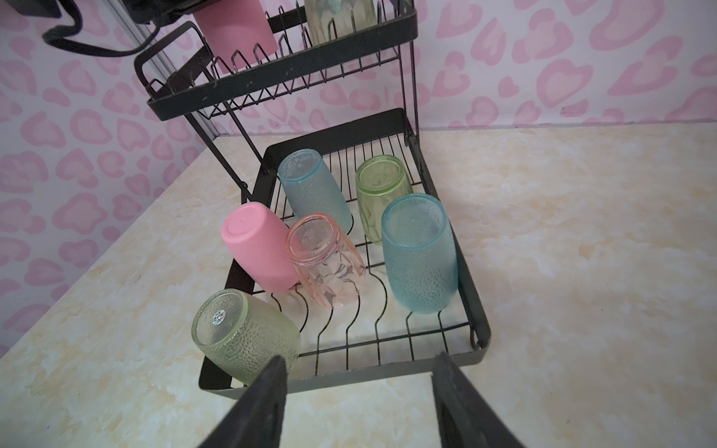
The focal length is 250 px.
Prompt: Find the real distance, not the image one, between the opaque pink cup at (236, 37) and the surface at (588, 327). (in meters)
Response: Around 0.465 metres.

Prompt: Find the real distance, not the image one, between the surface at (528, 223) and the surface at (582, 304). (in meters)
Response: Around 0.110 metres.

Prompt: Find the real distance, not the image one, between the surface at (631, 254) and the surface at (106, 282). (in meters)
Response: Around 0.838 metres.

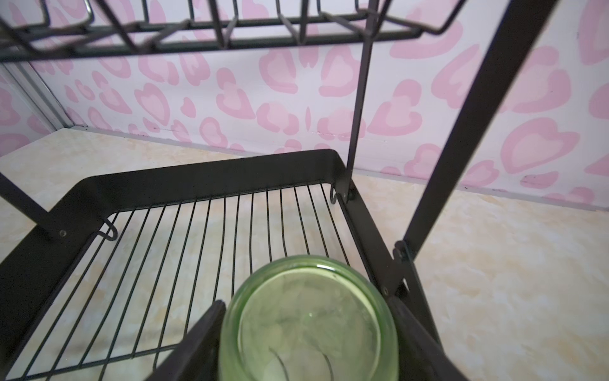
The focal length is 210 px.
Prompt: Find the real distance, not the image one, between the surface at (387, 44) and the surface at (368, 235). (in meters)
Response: Around 0.216 metres.

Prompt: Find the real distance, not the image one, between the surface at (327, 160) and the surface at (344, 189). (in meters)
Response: Around 0.048 metres.

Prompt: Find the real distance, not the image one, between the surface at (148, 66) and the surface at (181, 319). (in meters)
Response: Around 0.384 metres.

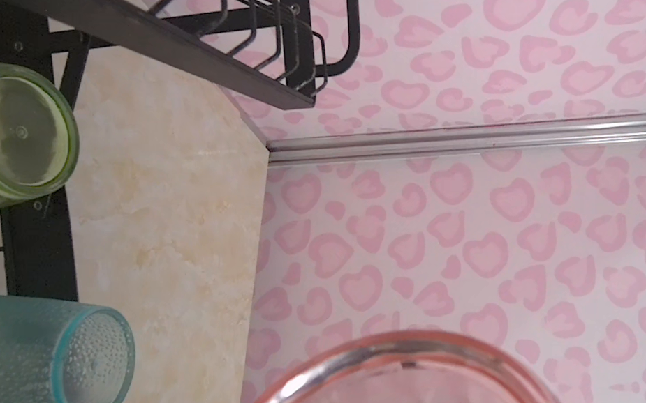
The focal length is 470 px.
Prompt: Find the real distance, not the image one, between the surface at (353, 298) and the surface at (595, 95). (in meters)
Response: Around 0.482 metres.

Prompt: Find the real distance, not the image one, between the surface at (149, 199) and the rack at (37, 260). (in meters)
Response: Around 0.187 metres.

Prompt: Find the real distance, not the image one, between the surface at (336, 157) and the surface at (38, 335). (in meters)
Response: Around 0.610 metres.

